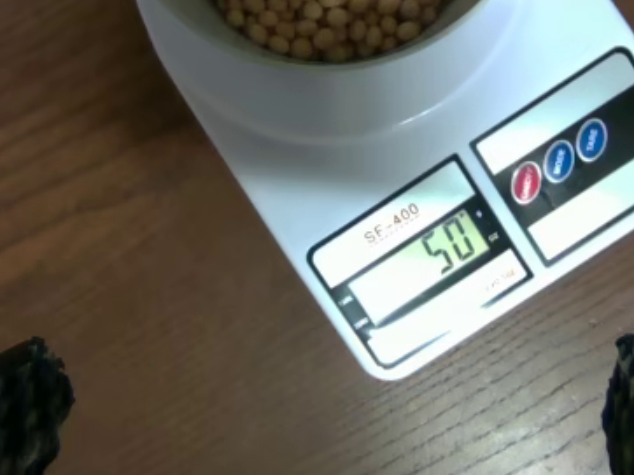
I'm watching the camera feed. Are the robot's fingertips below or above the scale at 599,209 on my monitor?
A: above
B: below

B: below

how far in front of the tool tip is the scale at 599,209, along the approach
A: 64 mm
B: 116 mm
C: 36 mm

B: 116 mm

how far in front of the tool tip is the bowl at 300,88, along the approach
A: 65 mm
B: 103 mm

B: 103 mm

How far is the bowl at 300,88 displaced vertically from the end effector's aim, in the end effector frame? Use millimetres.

up by 20 mm

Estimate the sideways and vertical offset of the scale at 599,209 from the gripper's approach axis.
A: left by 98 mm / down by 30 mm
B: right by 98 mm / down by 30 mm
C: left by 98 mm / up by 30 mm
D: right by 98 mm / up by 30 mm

B: right by 98 mm / down by 30 mm

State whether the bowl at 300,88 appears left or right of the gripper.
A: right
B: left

B: left

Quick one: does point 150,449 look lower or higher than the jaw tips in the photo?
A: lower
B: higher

A: lower

